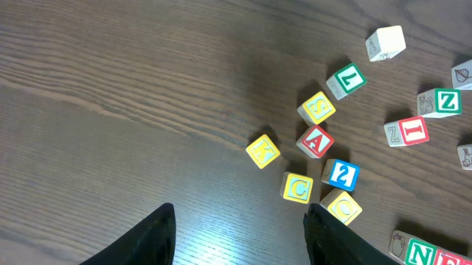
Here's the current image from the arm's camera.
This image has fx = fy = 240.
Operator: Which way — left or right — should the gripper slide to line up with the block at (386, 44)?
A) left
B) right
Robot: B) right
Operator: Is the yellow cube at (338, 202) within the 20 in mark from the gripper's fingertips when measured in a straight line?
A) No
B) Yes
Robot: B) Yes
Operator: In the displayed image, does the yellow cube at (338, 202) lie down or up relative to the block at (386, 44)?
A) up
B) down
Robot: B) down
